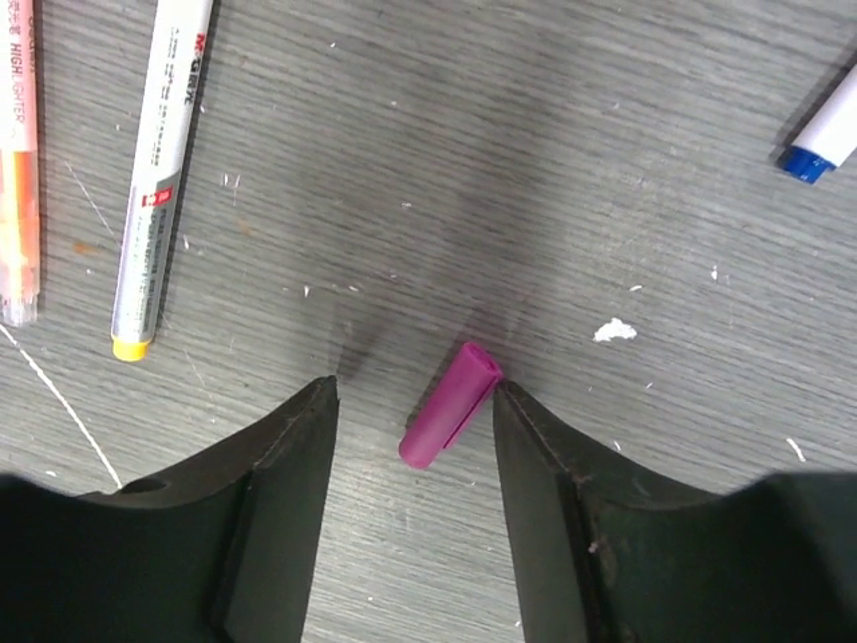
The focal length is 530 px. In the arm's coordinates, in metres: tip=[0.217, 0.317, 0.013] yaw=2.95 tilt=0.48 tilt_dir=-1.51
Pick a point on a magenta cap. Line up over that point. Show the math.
Magenta cap: pixel (474, 374)
Spot straight below the gripper: (415, 385)
Error right in the image ~ 0.018 m
Error up in the image ~ 0.009 m
Image right, in the arm's axes = (cos(yaw), sin(yaw)) = (cos(2.95), sin(2.95)) = (-0.982, 0.190)
Image up, in the arm's axes = (-sin(yaw), cos(yaw)) = (-0.190, -0.982)
Move = error right * image right + error up * image up = 0.018 * (-0.982, 0.190) + 0.009 * (-0.190, -0.982) = (-0.019, -0.005) m
New position = tip + move = (0.217, 0.317) + (-0.019, -0.005) = (0.198, 0.312) m
Length of the move = sqrt((-0.019)**2 + (-0.005)**2) = 0.01965 m
Lined up before moving (within 0.02 m)? 0.01965 < 0.02, so yes
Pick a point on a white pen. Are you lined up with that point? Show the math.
White pen: pixel (180, 32)
Spot straight below the gripper: (415, 385)
Error right in the image ~ -0.047 m
Error up in the image ~ 0.090 m
Image right, in the arm's axes = (cos(yaw), sin(yaw)) = (cos(2.95), sin(2.95)) = (-0.982, 0.190)
Image up, in the arm's axes = (-sin(yaw), cos(yaw)) = (-0.190, -0.982)
Move = error right * image right + error up * image up = -0.047 * (-0.982, 0.190) + 0.090 * (-0.190, -0.982) = (0.029, -0.097) m
New position = tip + move = (0.217, 0.317) + (0.029, -0.097) = (0.246, 0.220) m
Length of the move = sqrt(0.029**2 + (-0.097)**2) = 0.101 m
Lined up (within 0.02 m)? 0.101 >= 0.02, so no
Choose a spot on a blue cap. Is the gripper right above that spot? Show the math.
Blue cap: pixel (805, 166)
Spot straight below the gripper: (415, 385)
Error right in the image ~ 0.085 m
Error up in the image ~ 0.063 m
Image right, in the arm's axes = (cos(yaw), sin(yaw)) = (cos(2.95), sin(2.95)) = (-0.982, 0.190)
Image up, in the arm's axes = (-sin(yaw), cos(yaw)) = (-0.190, -0.982)
Move = error right * image right + error up * image up = 0.085 * (-0.982, 0.190) + 0.063 * (-0.190, -0.982) = (-0.095, -0.046) m
New position = tip + move = (0.217, 0.317) + (-0.095, -0.046) = (0.122, 0.271) m
Length of the move = sqrt((-0.095)**2 + (-0.046)**2) = 0.106 m
Lined up (within 0.02 m)? 0.106 >= 0.02, so no
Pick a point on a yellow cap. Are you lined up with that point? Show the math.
Yellow cap: pixel (129, 351)
Spot straight below the gripper: (415, 385)
Error right in the image ~ -0.080 m
Error up in the image ~ 0.011 m
Image right, in the arm's axes = (cos(yaw), sin(yaw)) = (cos(2.95), sin(2.95)) = (-0.982, 0.190)
Image up, in the arm's axes = (-sin(yaw), cos(yaw)) = (-0.190, -0.982)
Move = error right * image right + error up * image up = -0.080 * (-0.982, 0.190) + 0.011 * (-0.190, -0.982) = (0.076, -0.026) m
New position = tip + move = (0.217, 0.317) + (0.076, -0.026) = (0.293, 0.291) m
Length of the move = sqrt(0.076**2 + (-0.026)**2) = 0.080 m
Lined up (within 0.02 m)? 0.080 >= 0.02, so no
